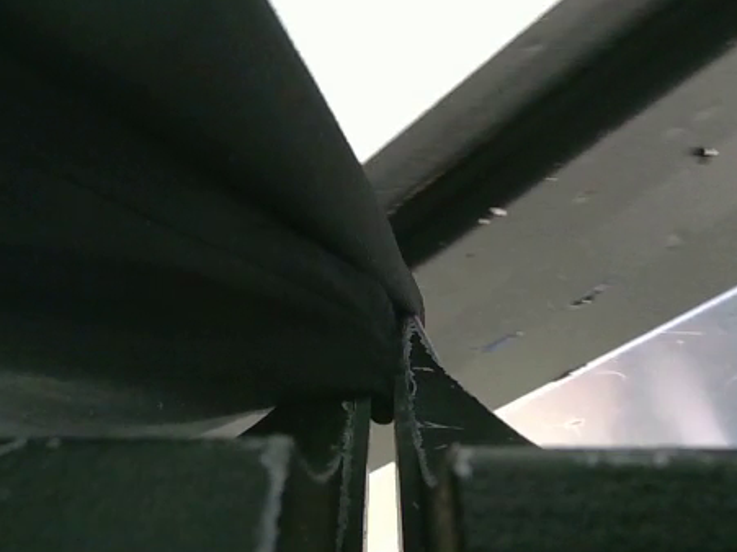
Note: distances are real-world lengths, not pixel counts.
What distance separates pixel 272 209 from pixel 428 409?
0.049m

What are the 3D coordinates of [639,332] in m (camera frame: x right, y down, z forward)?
(0.105, 0.022, 0.243)

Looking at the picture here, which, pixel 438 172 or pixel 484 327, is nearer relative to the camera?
pixel 438 172

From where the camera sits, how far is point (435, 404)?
3.70 inches

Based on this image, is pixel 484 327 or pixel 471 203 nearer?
pixel 471 203

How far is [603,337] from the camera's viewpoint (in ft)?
0.785

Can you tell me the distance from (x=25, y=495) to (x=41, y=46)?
3.13 inches

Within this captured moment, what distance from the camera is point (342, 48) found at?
116 mm

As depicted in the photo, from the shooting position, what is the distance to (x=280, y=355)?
120 mm

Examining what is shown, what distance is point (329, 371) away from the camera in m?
0.110

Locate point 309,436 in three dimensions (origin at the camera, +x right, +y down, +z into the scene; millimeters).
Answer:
(-7, 20, 81)

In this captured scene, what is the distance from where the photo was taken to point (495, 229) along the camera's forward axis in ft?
0.556

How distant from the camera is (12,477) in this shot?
3.5 cm

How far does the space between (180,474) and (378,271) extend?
10.5 cm

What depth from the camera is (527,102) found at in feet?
0.488

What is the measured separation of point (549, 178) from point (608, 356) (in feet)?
0.425

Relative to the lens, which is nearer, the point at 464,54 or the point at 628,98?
the point at 464,54

